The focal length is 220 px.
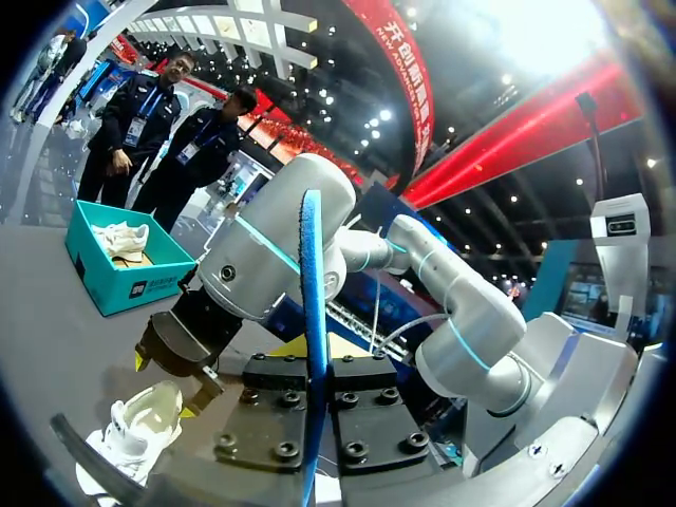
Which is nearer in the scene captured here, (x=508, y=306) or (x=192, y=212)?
(x=508, y=306)

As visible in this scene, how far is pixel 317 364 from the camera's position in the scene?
0.263ft

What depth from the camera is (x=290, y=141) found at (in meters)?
5.65

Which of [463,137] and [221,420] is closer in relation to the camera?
[221,420]

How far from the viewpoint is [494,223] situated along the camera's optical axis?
4.39 metres

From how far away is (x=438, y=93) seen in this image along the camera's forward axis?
2.88 metres

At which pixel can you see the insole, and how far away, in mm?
[312,305], 80 mm

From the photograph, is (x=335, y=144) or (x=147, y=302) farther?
(x=335, y=144)

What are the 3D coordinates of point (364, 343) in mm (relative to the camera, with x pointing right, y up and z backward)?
(371, -990, -2283)

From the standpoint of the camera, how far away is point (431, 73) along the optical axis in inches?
101.01

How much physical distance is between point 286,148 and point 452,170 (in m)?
4.29

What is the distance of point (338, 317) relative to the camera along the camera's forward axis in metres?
2.39

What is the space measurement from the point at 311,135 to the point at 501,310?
6463mm

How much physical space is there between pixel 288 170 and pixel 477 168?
13.533 feet

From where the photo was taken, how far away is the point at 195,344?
0.589ft

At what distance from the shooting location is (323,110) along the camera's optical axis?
16.715 feet

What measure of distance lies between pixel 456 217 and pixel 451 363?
607.7 cm

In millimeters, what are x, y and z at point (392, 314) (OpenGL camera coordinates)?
(717, -713, -2474)
